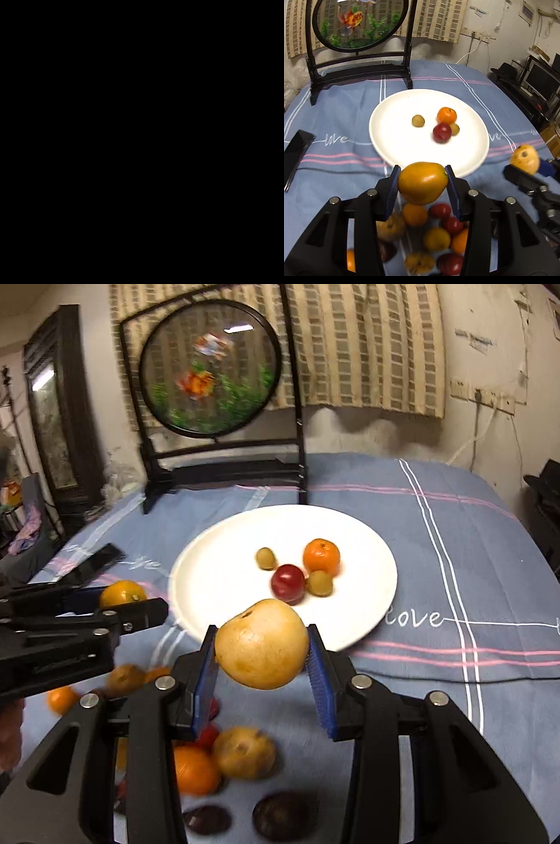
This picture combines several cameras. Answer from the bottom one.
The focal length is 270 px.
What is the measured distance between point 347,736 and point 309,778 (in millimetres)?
140

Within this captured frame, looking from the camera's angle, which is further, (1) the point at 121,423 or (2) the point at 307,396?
(1) the point at 121,423

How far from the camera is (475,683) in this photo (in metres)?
0.178

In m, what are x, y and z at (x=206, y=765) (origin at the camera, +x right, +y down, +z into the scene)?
(-0.048, 0.138, 0.137)

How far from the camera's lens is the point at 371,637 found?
0.798 ft

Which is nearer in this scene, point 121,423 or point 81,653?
point 81,653

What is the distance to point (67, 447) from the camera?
1.075 m

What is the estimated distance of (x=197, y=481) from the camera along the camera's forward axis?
53.6cm

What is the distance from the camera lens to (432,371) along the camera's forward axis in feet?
2.059

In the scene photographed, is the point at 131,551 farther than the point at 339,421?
No

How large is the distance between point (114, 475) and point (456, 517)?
1.658m

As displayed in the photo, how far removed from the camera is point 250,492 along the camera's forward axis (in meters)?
0.524

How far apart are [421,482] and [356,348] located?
641 mm

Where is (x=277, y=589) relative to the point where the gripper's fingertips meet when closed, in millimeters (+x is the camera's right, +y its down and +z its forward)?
(4, -11, 140)

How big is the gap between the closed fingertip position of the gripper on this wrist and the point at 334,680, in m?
0.055

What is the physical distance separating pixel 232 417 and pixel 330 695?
503 millimetres

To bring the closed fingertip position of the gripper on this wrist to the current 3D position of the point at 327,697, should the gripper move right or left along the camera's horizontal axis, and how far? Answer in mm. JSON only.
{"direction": "right", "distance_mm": 21}

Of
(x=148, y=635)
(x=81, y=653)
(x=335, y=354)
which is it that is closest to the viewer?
(x=81, y=653)

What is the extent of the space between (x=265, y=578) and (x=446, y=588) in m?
0.222

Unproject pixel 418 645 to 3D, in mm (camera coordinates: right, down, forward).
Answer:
(136, 78, 223)

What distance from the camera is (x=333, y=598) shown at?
284 millimetres

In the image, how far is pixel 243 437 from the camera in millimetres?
1093

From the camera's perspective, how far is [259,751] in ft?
0.494

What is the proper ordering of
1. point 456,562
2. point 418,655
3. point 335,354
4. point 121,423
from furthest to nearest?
point 121,423
point 335,354
point 456,562
point 418,655

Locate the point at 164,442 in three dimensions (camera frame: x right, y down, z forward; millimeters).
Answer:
(-603, -643, 1202)

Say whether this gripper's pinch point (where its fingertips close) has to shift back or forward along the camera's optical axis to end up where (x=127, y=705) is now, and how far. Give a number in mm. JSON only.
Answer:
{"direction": "back", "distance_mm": 66}

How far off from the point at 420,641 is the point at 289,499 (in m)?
0.348
